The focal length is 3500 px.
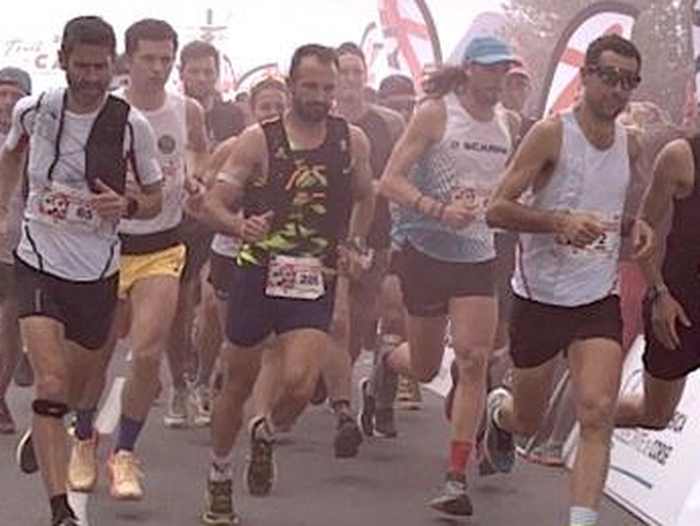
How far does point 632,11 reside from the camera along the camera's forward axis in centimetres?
3608

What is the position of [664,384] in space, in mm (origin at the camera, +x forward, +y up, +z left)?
(14047, -489, -1263)

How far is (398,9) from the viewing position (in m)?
50.0

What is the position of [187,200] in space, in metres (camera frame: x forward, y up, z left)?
(17.80, 0.32, 0.83)

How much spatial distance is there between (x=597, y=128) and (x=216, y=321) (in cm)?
804

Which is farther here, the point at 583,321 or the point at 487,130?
the point at 487,130

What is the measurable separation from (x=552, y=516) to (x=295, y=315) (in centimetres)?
198

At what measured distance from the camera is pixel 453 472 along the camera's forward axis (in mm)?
15776

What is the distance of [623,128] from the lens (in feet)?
46.6

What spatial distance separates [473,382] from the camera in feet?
53.3

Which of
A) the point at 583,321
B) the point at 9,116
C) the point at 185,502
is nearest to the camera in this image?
the point at 583,321

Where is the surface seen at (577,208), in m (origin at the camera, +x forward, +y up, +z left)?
(13.75, 0.22, -0.89)

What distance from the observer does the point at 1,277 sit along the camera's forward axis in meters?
20.8

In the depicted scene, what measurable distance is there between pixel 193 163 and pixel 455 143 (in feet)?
5.17

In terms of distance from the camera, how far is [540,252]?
13.9 meters

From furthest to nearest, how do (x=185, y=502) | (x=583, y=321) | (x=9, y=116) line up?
(x=9, y=116), (x=185, y=502), (x=583, y=321)

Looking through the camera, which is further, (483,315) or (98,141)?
(483,315)

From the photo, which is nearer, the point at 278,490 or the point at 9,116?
the point at 278,490

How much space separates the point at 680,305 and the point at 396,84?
1690 cm

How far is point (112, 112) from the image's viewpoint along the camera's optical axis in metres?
14.0

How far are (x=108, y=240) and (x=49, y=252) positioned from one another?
1.14 ft

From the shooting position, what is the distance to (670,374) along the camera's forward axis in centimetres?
1389

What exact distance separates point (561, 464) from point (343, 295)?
6.90 feet
